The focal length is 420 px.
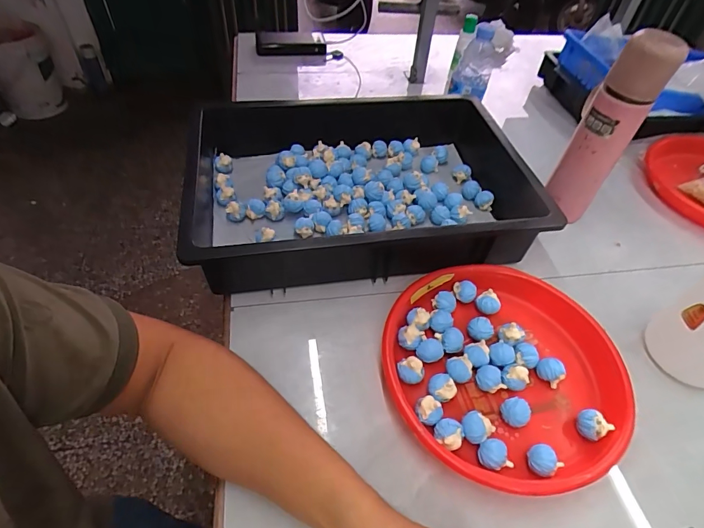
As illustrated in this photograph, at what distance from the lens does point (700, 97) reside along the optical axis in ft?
2.321

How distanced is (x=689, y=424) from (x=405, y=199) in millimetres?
415

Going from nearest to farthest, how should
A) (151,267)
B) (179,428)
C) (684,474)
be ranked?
(179,428) → (684,474) → (151,267)

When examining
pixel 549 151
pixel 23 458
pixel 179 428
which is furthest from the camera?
pixel 549 151

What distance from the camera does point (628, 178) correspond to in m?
0.692

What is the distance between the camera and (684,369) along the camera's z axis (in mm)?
446

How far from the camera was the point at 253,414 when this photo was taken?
35.2 centimetres

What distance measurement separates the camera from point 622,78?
477 mm

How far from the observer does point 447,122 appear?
69.8cm

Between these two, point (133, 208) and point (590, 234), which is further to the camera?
point (133, 208)

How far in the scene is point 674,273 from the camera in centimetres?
57.0

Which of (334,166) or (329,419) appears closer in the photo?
(329,419)

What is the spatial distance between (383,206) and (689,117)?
60.1 cm

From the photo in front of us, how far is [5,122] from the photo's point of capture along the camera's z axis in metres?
1.764

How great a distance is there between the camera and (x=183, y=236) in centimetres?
41.9

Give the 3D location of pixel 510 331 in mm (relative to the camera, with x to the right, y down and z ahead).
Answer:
(179, 77, 469)

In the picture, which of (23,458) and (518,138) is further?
(518,138)

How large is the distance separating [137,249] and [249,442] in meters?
1.342

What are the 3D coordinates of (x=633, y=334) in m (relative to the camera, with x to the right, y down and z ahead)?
(0.342, 0.086, 0.505)

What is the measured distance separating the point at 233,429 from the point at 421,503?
0.601ft

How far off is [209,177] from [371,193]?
24.0 cm

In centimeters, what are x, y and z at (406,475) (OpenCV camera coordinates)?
(5.1, 19.9, 39.1)

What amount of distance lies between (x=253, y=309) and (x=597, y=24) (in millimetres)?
873
